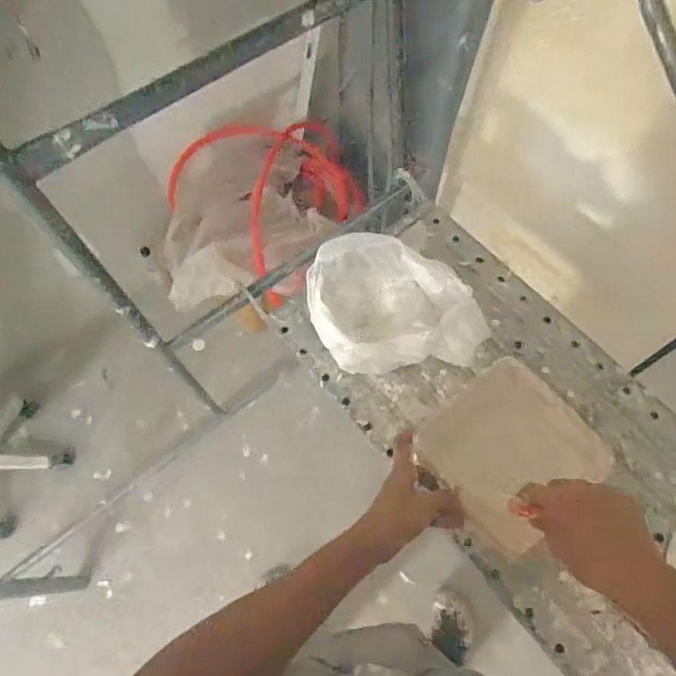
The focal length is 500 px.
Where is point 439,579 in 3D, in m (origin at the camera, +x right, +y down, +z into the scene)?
(0.271, 0.647, 1.346)

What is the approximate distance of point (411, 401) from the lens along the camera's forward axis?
77.4 cm

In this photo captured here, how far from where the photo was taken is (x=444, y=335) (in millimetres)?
705

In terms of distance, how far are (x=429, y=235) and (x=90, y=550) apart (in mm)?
1259

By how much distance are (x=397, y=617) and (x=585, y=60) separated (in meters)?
1.296

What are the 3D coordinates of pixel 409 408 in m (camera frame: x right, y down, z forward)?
(0.109, 0.108, 0.772)

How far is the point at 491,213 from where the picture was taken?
1115mm

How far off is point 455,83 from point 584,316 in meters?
0.658

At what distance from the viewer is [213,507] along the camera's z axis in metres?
1.484

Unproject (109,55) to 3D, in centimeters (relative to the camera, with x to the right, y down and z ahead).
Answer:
(-48.4, -60.0, 106.7)

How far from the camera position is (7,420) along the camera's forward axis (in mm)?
1512

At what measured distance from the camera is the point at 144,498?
4.775 ft

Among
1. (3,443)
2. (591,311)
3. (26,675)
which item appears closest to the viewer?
(591,311)

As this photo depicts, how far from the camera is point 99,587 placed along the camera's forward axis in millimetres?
1386

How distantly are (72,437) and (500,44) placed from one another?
1.550 m

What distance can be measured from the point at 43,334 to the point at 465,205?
1273 mm

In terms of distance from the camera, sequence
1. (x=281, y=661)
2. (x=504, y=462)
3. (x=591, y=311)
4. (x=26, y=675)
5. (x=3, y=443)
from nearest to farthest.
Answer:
(x=281, y=661) < (x=504, y=462) < (x=591, y=311) < (x=26, y=675) < (x=3, y=443)

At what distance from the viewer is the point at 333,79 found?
1.526 meters

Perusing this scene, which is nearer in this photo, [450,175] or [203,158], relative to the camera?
[450,175]

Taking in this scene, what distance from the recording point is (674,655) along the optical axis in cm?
41.2

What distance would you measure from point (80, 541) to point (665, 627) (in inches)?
55.85

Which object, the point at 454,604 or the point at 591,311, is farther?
the point at 454,604

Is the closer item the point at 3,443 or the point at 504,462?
the point at 504,462
